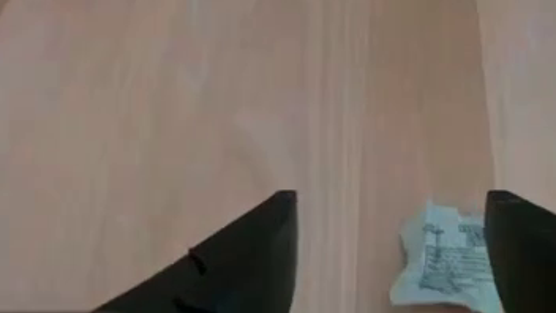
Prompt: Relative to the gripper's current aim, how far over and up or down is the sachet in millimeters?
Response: Right by 23 millimeters; down by 36 millimeters.

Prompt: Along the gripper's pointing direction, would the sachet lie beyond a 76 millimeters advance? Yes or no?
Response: No.

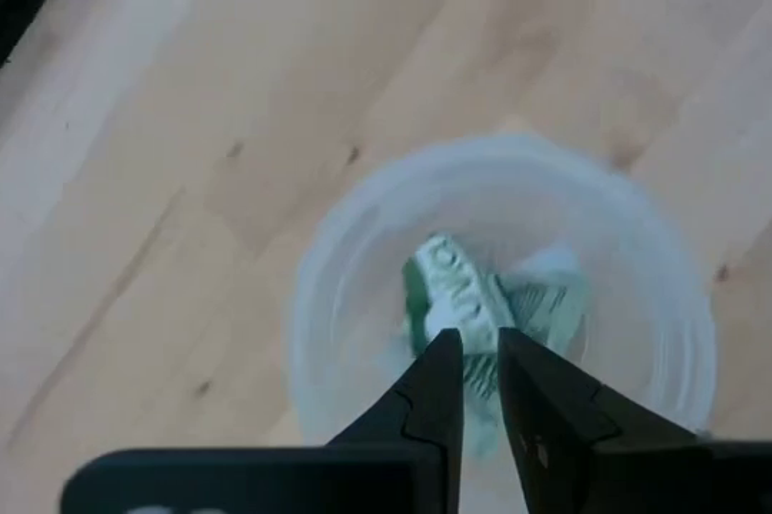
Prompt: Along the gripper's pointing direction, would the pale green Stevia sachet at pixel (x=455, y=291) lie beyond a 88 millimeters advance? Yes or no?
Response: No.

